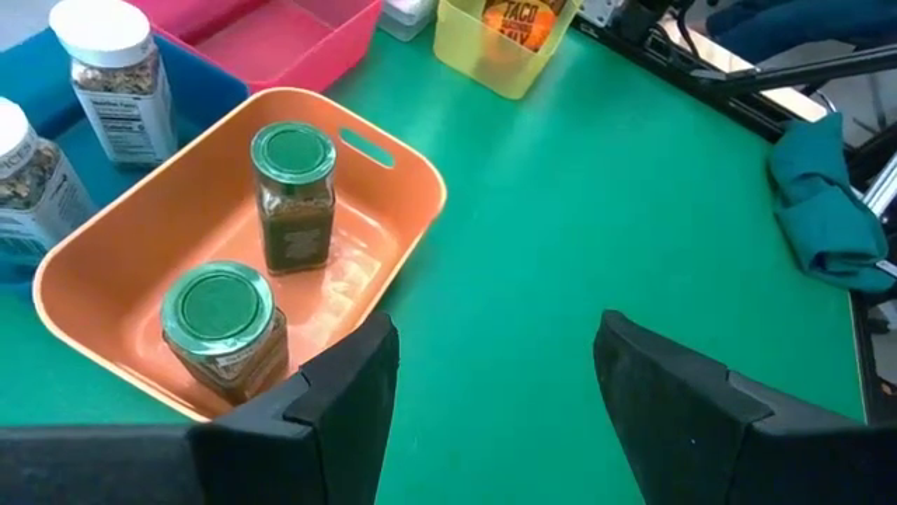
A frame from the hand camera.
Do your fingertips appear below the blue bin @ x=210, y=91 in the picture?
Yes.

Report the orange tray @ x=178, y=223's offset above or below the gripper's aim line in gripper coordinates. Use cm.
You'd move 2.2 cm down.

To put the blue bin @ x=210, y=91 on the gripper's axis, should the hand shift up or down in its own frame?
Move up.

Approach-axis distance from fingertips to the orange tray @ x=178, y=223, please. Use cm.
Something like 17.7 cm.

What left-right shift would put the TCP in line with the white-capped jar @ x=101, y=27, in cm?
Should be 20.9 cm to the left.

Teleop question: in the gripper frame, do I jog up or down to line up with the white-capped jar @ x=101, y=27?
The gripper should go up.

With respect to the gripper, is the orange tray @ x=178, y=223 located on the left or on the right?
Pretty sure it's left.

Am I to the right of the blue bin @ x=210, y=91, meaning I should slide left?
yes

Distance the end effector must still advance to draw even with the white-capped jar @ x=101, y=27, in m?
Around 0.185 m to go.

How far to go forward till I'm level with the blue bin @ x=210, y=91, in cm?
25.7 cm.

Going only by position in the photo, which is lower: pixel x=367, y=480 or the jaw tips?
In the photo, pixel x=367, y=480 appears lower than the jaw tips.

